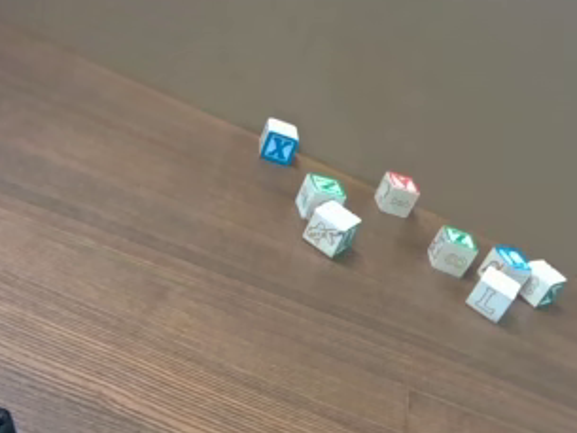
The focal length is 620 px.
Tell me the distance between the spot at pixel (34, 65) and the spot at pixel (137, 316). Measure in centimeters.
about 32.2 centimeters
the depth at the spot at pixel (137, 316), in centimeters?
about 34.8 centimeters
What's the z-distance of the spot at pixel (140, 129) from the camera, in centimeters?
about 53.7 centimeters
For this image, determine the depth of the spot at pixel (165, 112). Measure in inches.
about 23.0 inches
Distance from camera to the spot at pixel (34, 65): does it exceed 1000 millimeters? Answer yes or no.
no
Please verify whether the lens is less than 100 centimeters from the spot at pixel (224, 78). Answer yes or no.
yes
